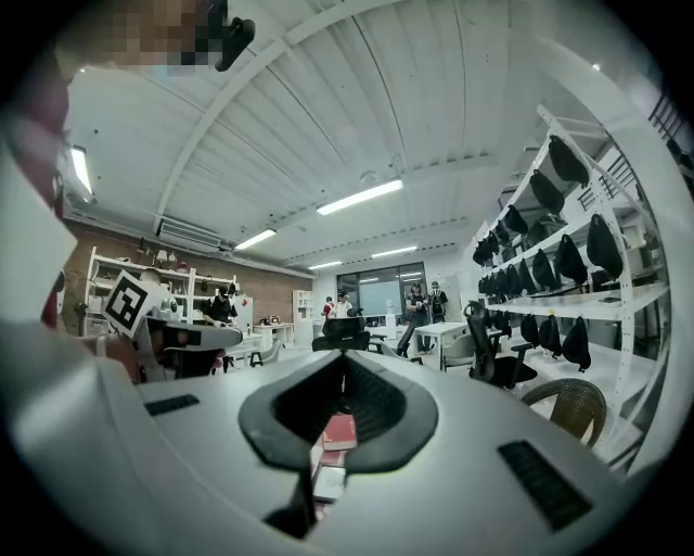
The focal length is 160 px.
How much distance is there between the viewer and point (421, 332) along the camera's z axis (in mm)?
2263

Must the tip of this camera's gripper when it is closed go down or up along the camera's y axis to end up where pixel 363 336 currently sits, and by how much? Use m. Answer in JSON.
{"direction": "down", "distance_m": 0.506}

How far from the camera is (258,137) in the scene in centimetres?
132.1

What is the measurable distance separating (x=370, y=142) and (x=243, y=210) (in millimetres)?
2346

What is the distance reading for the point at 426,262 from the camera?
4.673 meters

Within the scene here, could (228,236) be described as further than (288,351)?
No

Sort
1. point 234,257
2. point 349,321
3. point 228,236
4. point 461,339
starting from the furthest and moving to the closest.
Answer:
1. point 234,257
2. point 228,236
3. point 461,339
4. point 349,321

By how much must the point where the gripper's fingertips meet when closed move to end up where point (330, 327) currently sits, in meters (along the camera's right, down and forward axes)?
(-0.127, 0.386, 1.144)

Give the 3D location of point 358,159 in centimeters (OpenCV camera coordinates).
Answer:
(13.7, -137.9, 176.9)

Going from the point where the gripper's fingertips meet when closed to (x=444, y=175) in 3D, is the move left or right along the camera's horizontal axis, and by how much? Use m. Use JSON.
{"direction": "right", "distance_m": 1.253}

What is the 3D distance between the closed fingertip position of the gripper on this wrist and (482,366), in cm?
176.2

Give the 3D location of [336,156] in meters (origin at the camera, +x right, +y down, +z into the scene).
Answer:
(-0.125, -1.379, 1.726)

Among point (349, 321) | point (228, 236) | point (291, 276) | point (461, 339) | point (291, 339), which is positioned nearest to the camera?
point (349, 321)

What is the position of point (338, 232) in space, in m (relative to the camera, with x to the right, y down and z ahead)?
(-0.193, -0.908, 3.740)

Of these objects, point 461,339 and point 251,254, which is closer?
point 461,339

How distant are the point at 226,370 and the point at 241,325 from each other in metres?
1.350

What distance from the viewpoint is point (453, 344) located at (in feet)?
5.016

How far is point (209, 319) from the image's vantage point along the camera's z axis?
236.2 centimetres

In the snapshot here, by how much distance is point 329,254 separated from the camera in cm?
467.5

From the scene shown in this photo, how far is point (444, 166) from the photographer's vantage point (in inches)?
68.84

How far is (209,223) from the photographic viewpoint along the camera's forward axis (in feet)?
8.899

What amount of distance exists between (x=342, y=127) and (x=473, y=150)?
5.419 feet

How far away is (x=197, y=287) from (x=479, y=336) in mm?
4713

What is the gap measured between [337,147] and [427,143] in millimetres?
1053

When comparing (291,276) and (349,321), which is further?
(291,276)

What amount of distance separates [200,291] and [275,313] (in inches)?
92.08

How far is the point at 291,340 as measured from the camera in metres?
4.882
